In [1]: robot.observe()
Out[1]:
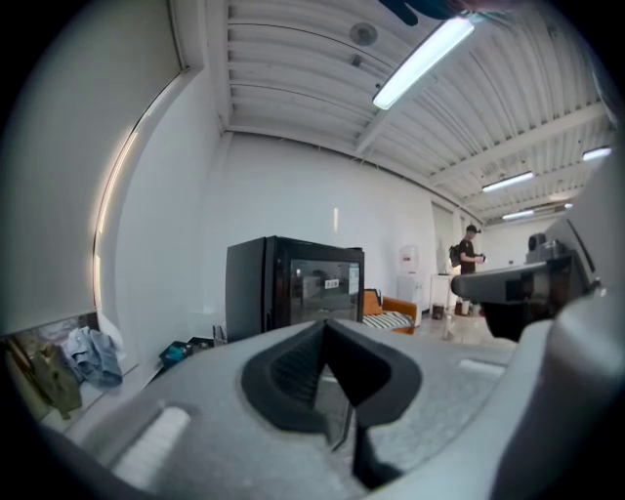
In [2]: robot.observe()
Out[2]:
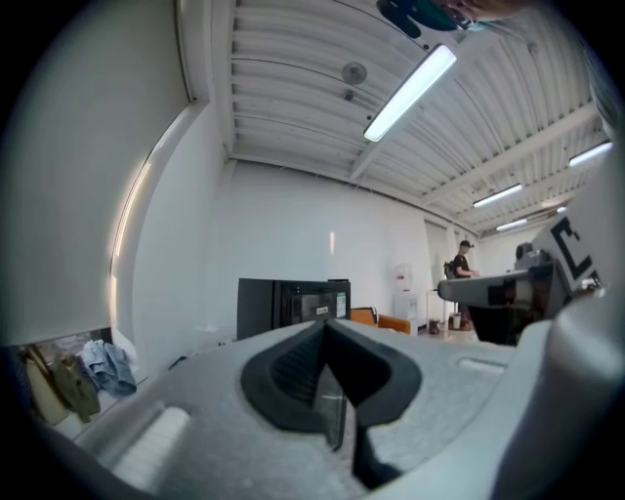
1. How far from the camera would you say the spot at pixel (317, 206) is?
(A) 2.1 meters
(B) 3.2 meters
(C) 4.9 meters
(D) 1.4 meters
(A)
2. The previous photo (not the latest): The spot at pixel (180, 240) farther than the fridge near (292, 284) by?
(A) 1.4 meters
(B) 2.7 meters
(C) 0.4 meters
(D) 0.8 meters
(D)
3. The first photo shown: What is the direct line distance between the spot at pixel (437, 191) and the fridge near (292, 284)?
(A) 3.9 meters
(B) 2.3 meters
(A)
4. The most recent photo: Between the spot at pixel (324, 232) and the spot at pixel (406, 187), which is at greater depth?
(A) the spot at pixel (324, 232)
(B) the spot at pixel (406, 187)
(B)
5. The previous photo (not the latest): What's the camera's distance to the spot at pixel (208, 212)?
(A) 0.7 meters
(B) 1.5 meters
(B)
